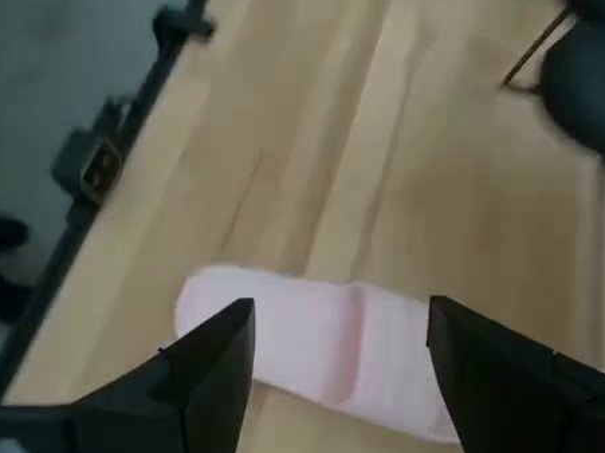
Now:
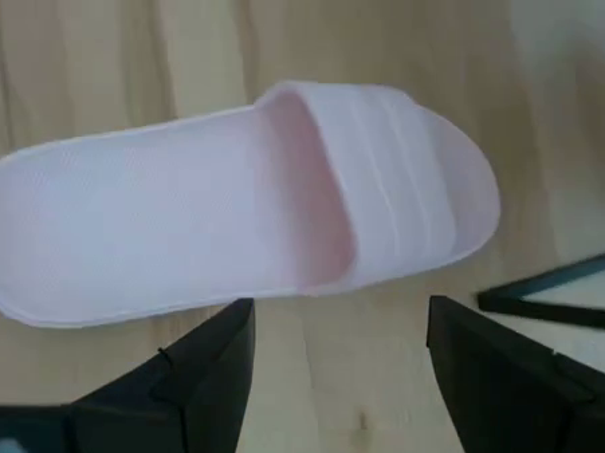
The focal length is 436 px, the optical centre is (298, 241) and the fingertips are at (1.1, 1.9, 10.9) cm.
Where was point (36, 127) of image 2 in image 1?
[234, 252]
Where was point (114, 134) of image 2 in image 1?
[266, 275]
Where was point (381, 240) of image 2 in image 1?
[377, 390]
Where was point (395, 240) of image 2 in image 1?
[385, 392]
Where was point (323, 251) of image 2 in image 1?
[343, 382]
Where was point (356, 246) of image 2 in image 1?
[356, 385]
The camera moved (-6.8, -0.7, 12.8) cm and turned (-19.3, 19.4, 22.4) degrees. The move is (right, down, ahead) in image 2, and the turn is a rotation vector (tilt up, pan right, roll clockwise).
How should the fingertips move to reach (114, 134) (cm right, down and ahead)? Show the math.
Same point in image 1: (266, 275)
Lens distortion: small, but the point shifts too little to triangulate reliably
Estimated depth ≈ 17.9 cm
Right of the camera = (x - centre x) × depth / focal length = (114 - 298) × 17.9 / 436 = -7.6 cm
Down from the camera = (y - centre y) × depth / focal length = (134 - 241) × 17.9 / 436 = -4.4 cm
From the fingertips = (right, down, depth) - fingertips = (-7.6, -4.4, 17.9) - (1.1, 1.9, 10.9) = (-8.7, -6.3, 7.0) cm
Between the fingers? no
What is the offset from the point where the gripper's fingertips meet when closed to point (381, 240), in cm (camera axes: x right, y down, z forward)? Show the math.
Same point in image 1: (377, 390)
Lens distortion: small
Corrected for the turn = (377, 390) rotated by (19.3, -19.4, -22.4) degrees = (250, 229)
Shift in x = 250 - 381 = -131 px
Pixels from centre = 250 - 298 = -48 px
Depth = (focal length × move right - pixels from centre × move ahead) / shift = (436 × (-6.8) - (-48) × 12.8) / (-131) = (-2964.8 - (-614.4)) / (-131) = -2350.4 / (-131) = 17.9 cm
Right of the camera = (x - centre x) × depth / focal length = (381 - 298) × 17.9 / 436 = 3.4 cm
Down from the camera = (y - centre y) × depth / focal length = (240 - 241) × 17.9 / 436 = 0.0 cm
From the fingertips = (right, down, depth) - fingertips = (3.4, 0.0, 17.9) - (1.1, 1.9, 10.9) = (2.3, -1.9, 7.0) cm
Between the fingers? no
